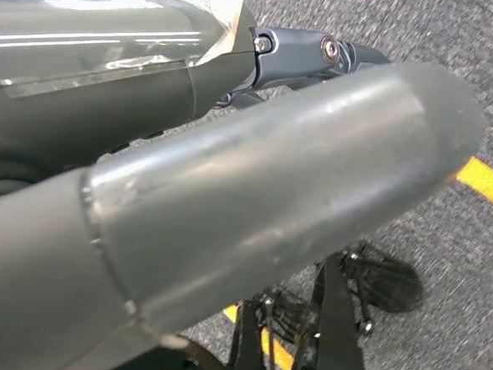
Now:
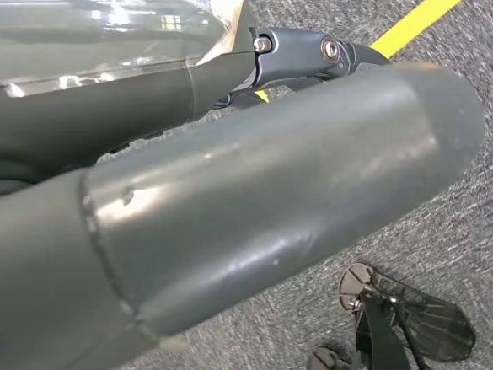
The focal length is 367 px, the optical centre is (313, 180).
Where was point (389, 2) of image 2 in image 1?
out of view
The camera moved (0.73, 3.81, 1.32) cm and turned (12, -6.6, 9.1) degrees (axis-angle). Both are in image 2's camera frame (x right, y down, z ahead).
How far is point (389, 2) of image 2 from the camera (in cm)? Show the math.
Match in image 1: out of view, so can't triangulate
Estimated depth: about 42.0 cm
